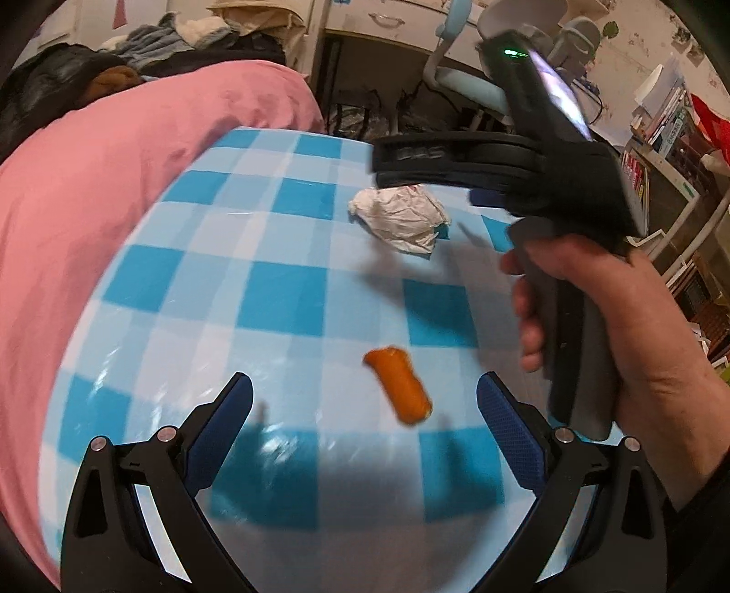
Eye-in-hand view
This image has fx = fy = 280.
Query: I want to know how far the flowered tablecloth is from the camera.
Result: No flowered tablecloth in this image.
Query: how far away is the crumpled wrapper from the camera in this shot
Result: 220 millimetres.
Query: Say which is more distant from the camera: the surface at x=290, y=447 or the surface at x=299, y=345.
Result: The surface at x=299, y=345.
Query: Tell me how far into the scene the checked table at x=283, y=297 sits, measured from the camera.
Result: 178 millimetres.
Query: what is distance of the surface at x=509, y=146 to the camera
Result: 83 millimetres.
